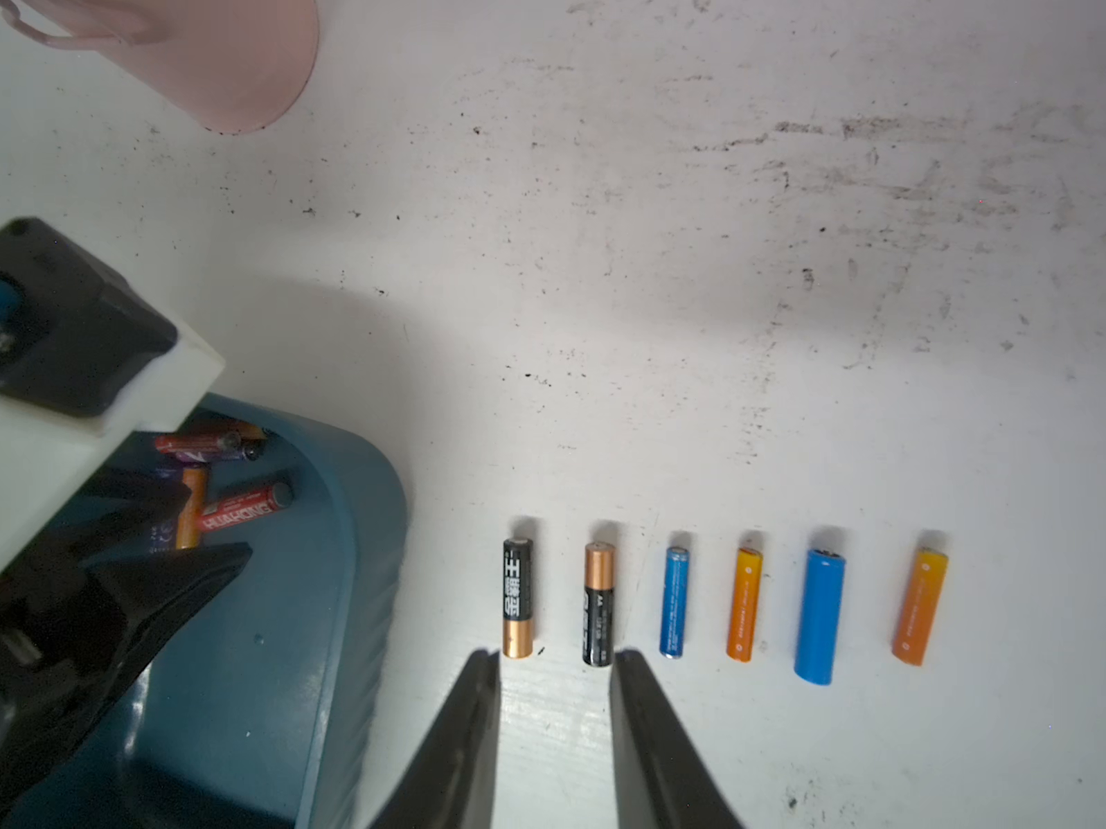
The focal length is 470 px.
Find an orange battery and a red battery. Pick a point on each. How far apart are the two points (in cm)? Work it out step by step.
Orange battery: at (928, 564), depth ≈ 18.8 cm
Red battery: at (263, 501), depth ≈ 23.0 cm
Difference in the image plane ≈ 29.4 cm
Depth difference = 23.0 − 18.8 = 4.2 cm
Straight-line distance = √(difference in the image plane² + depth difference²) = √(29.4² + 4.2²) = 29.7 cm
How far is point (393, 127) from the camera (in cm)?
23.5
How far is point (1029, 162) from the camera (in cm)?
19.0
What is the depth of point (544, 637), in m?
0.221
